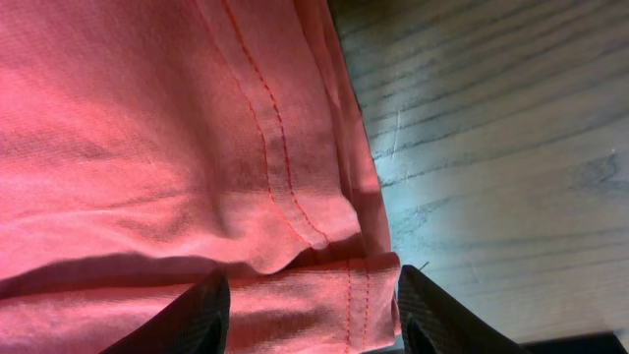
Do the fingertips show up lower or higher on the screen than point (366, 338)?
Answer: higher
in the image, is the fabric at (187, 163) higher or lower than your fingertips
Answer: higher
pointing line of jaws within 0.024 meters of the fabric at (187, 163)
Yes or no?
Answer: no
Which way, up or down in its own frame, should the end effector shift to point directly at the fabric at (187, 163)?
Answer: up
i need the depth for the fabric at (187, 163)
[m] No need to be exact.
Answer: 0.09 meters
